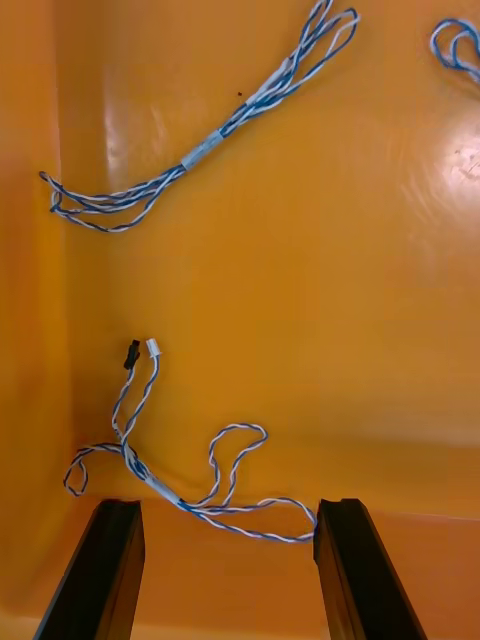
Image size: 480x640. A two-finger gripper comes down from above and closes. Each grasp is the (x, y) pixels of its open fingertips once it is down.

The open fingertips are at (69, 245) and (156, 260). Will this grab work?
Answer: No

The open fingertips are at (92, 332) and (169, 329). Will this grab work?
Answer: No

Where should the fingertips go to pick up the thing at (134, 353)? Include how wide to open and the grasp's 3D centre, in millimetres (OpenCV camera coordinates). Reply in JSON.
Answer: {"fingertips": [[106, 353], [161, 363]], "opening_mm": 26, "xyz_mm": [-46, 18, 188]}

